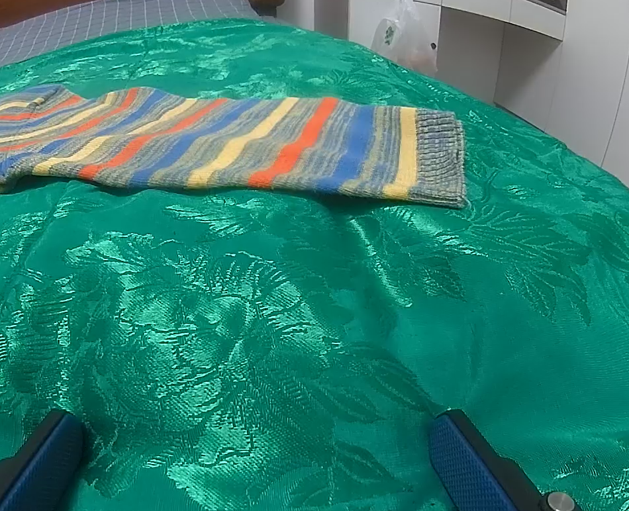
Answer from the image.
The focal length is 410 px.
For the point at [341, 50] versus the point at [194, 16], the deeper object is the point at [194, 16].
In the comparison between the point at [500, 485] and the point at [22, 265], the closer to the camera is the point at [500, 485].
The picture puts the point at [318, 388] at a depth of four inches.
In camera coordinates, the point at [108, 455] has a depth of three inches.
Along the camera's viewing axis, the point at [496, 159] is eight inches out.
